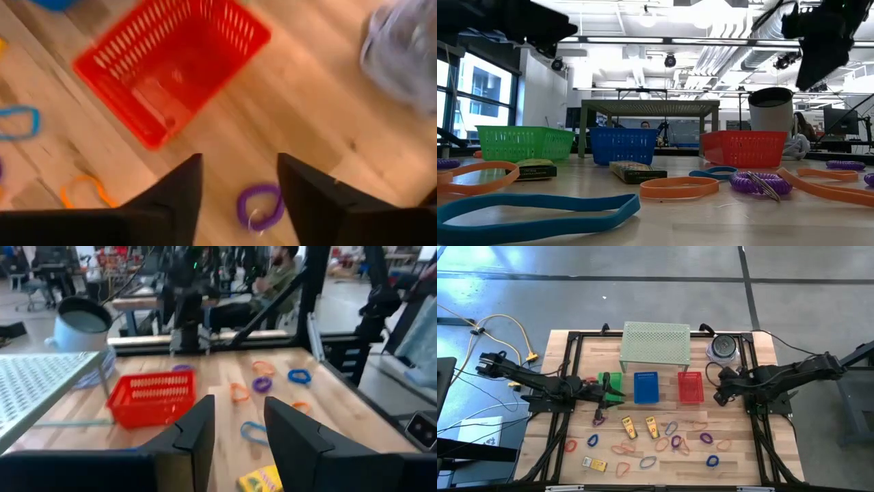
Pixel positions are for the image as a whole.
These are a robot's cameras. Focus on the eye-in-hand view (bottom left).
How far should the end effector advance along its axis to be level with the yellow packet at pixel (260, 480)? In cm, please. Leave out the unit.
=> 12.4
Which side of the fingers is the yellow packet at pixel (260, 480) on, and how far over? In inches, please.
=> right by 1.6
